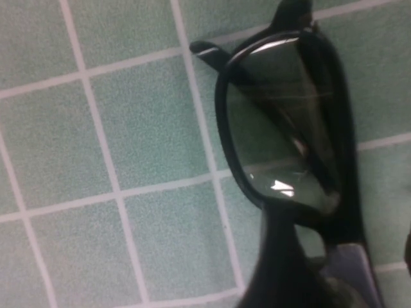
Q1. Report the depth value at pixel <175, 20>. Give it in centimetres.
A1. 14.2 cm from the camera.

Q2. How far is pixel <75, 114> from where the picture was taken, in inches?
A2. It's 5.9 in away.

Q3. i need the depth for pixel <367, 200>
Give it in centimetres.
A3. Pixel <367, 200> sits about 14.8 cm away.

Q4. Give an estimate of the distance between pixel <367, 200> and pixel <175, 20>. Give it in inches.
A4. About 3.9 in apart.

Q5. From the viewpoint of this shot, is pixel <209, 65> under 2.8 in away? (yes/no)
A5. No.

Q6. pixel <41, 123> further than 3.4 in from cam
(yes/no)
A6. Yes.

